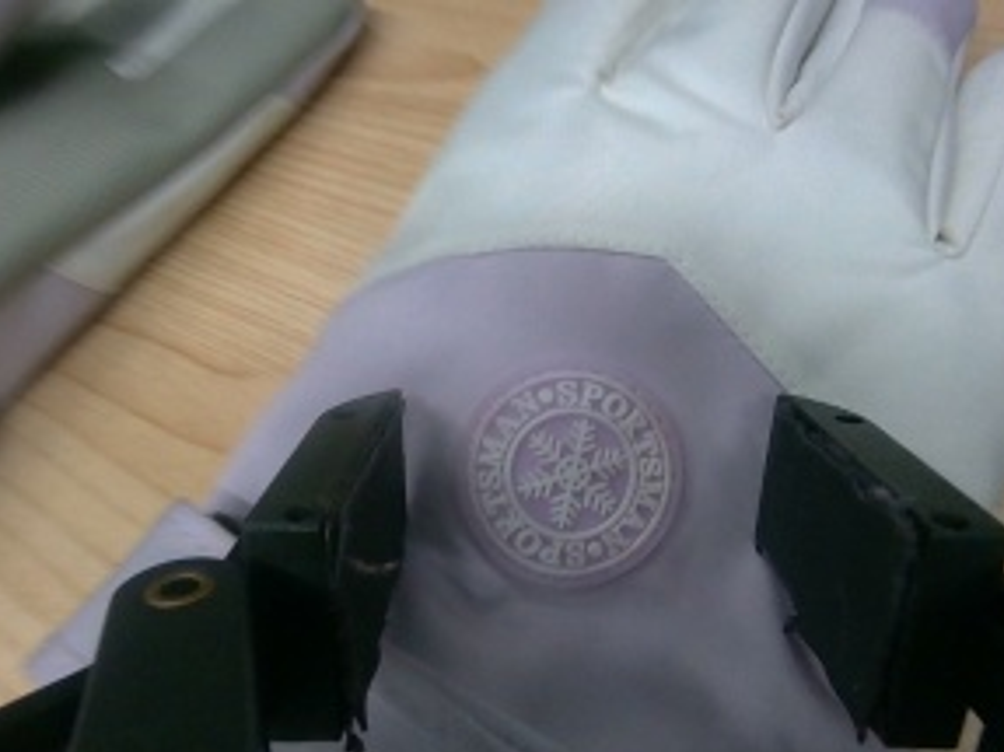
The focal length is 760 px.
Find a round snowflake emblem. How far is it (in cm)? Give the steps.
Position in the image: (571, 477)
Endpoints: (470, 477), (676, 477)
Apparent span = 676 - 470 = 206 px
True span ≈ 2.5 cm
Depth = focal length × true span / apparent span = 760 × 2.5 / 206 = 9.2 cm
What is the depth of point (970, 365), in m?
0.095
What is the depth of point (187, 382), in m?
0.158
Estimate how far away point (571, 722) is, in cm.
8.6
